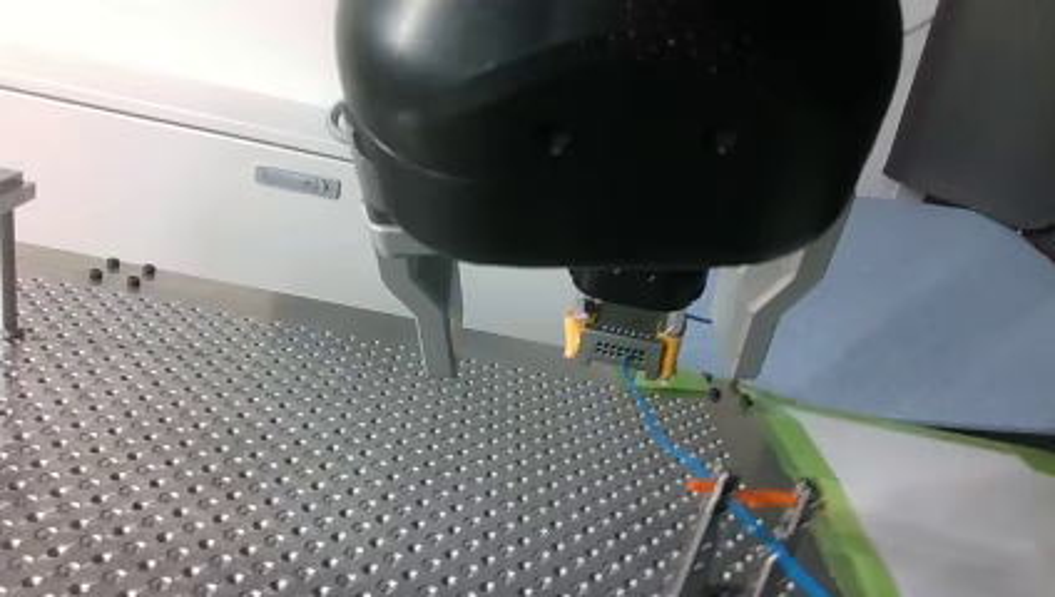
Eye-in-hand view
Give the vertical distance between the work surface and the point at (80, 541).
Its height is 0 millimetres.
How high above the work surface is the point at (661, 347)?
It's 126 millimetres up.
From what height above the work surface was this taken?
The camera is at 271 millimetres.
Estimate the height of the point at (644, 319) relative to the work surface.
Its height is 137 millimetres.
